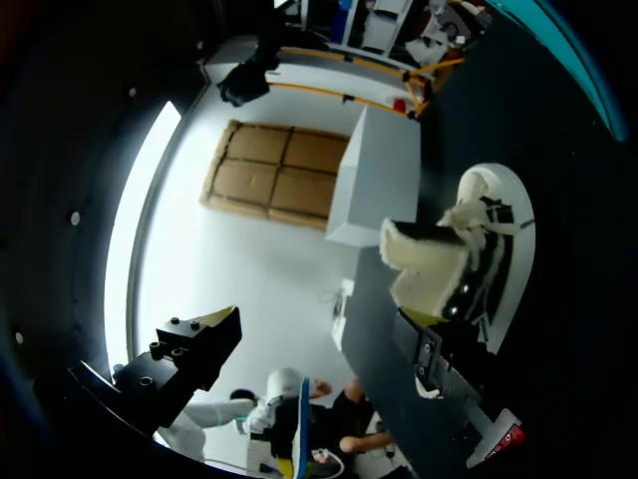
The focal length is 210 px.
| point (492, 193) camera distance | 13.2 centimetres |
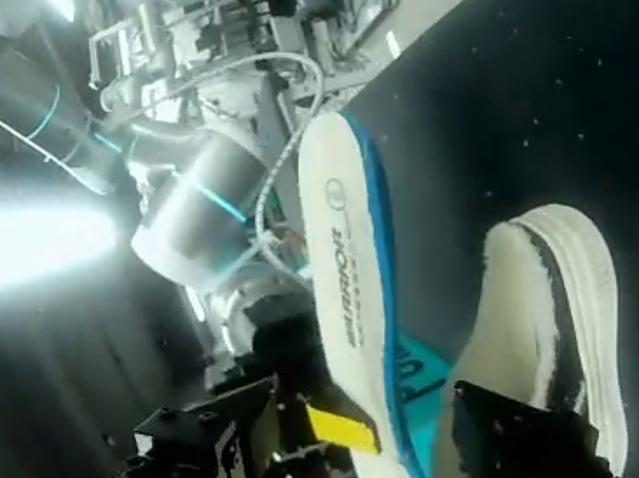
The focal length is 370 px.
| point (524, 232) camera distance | 18.0 centimetres |
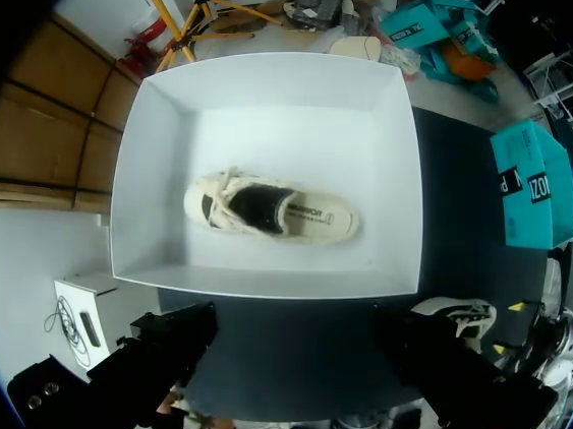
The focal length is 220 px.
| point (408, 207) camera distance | 22.8 centimetres |
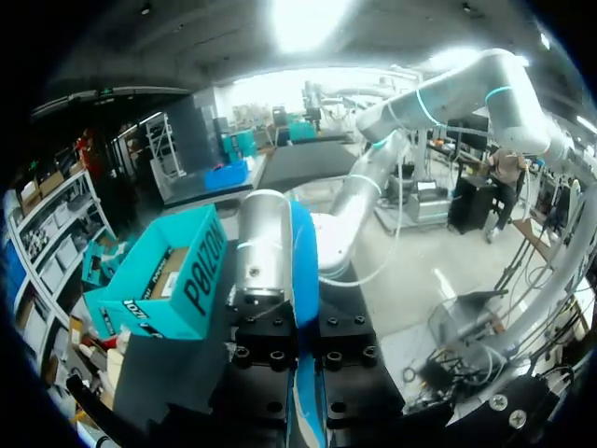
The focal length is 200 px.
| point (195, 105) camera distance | 119.1 centimetres |
